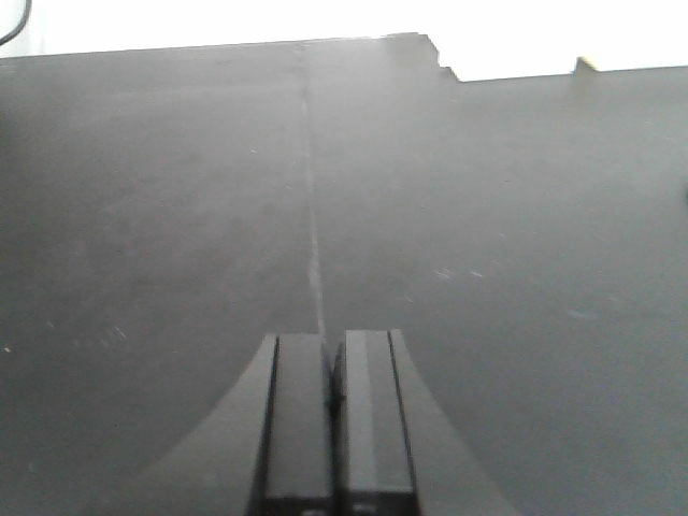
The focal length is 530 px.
further back: the surface at x=275, y=324 or the surface at x=19, y=99: the surface at x=19, y=99
distance the surface at x=19, y=99 to the surface at x=275, y=324: 49.8cm
more remote of the surface at x=674, y=52 and the surface at x=419, y=473: the surface at x=674, y=52
the surface at x=419, y=473 → the surface at x=620, y=452 length: 21.7cm
the surface at x=620, y=452 z-depth: 24.2cm
the surface at x=627, y=101 depth value: 54.5cm
